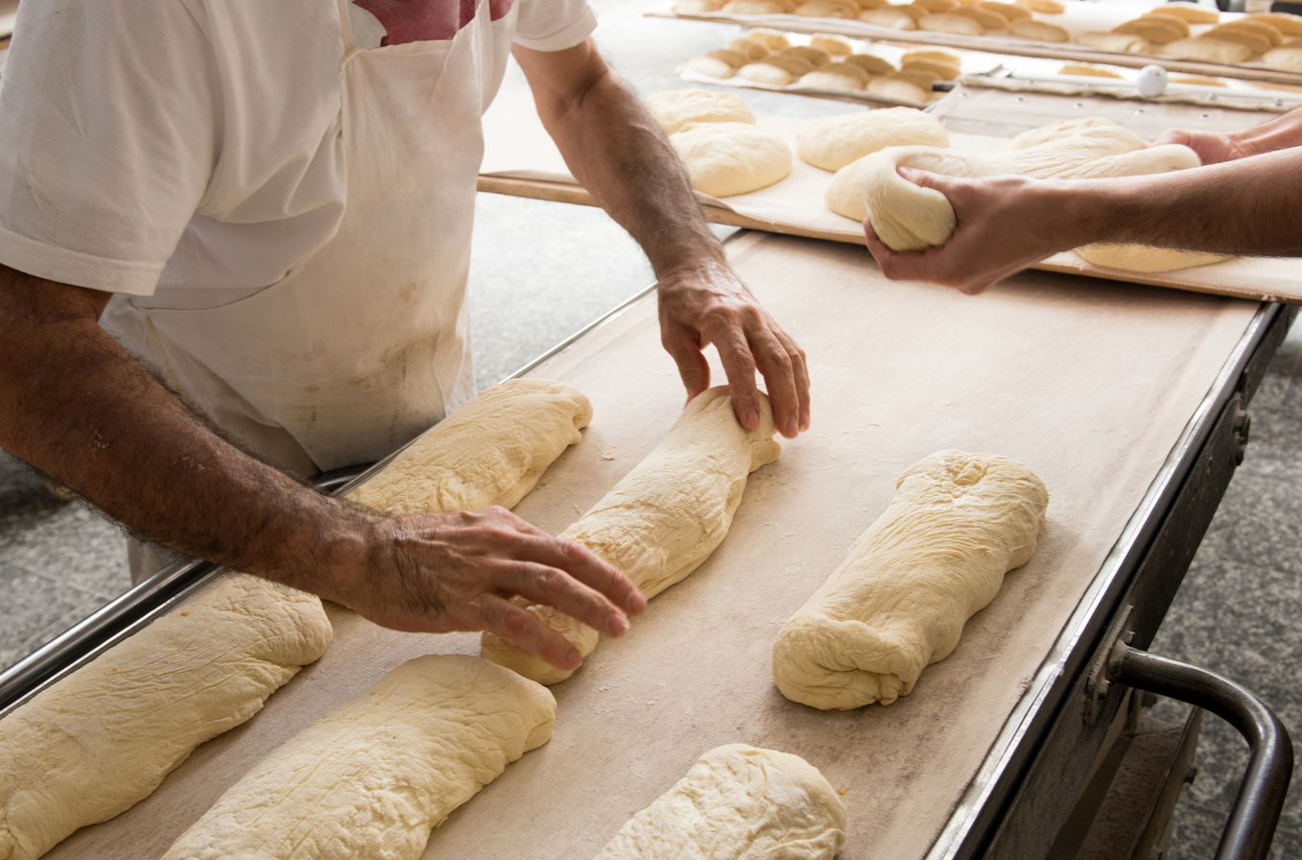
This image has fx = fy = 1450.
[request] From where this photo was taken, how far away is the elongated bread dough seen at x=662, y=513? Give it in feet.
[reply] About 4ft.
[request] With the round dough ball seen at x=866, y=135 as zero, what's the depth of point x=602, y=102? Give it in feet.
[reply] About -1ft.
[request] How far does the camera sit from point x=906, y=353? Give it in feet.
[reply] About 4ft.
